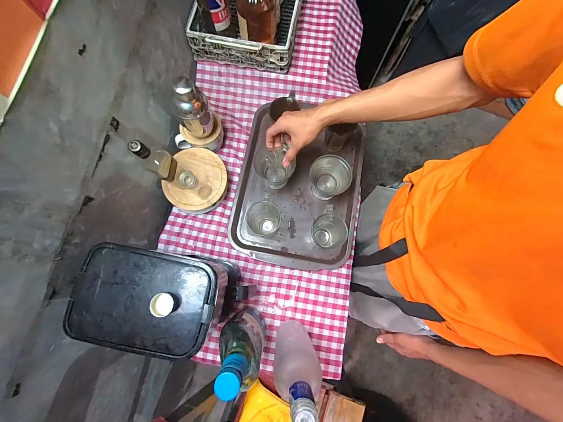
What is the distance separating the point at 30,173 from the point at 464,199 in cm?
55.5

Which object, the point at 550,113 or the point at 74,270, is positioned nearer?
the point at 550,113

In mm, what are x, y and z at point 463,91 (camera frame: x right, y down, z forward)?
(257, -169, 348)

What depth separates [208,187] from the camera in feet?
1.919

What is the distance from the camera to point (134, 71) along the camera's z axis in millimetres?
458

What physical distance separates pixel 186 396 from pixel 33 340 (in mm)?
911

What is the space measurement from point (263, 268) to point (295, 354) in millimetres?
238

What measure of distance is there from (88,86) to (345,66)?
637 millimetres

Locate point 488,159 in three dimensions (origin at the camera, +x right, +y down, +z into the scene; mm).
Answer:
(241, -60, 286)

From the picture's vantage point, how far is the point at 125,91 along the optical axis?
1.471ft

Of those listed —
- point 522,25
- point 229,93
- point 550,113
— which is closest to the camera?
point 550,113

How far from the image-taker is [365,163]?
134.6 centimetres

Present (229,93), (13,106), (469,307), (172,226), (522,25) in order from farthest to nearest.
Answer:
(229,93)
(172,226)
(469,307)
(13,106)
(522,25)

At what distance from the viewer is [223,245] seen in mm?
599

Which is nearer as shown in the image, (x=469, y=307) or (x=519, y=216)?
(x=519, y=216)

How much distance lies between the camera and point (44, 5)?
0.293m

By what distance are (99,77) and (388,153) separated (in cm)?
131.2

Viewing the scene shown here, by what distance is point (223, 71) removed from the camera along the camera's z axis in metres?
0.665

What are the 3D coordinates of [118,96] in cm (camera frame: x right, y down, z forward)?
(-28.8, -20.2, 43.3)

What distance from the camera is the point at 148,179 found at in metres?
0.553

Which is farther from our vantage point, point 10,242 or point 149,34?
point 149,34

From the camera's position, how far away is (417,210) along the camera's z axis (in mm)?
392

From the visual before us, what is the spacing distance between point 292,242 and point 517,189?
1.412ft
